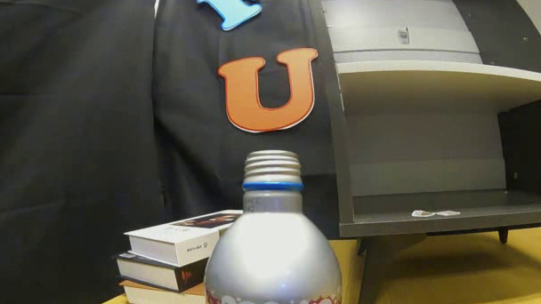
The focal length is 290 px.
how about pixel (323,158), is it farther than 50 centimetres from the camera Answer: Yes
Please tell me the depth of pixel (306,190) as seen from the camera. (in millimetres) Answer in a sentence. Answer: The distance between the lens and pixel (306,190) is 709 millimetres.
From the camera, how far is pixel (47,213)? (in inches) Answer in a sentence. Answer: Measured from the camera, pixel (47,213) is 22.0 inches away.
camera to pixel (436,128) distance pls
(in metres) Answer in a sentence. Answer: The distance from the camera to pixel (436,128) is 0.475 metres.
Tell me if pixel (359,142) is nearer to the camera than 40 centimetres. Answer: No
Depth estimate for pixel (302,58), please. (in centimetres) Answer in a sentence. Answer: Pixel (302,58) is at a depth of 77.4 centimetres.
